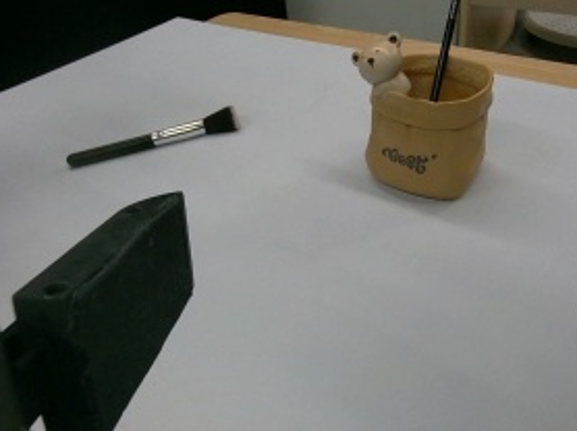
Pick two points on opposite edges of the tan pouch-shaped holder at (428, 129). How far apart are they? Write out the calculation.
True size ≈ 7.3 cm
Edge pixels: (371, 117), (484, 133)
Apparent size = √((484 − 371)² + (133 − 117)²) = 114 px
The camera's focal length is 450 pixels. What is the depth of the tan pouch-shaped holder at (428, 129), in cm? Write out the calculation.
Distance from the camera = focal length × true size / apparent size = 450 × 7.3 / 114 = 28.8 cm
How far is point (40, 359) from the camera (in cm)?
6.0
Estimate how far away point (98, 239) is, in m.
0.073
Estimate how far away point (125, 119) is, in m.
0.443
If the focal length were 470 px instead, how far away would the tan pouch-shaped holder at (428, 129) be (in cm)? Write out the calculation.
Distance from the camera = focal length × true size / apparent size = 470 × 7.3 / 114 = 30.1 cm
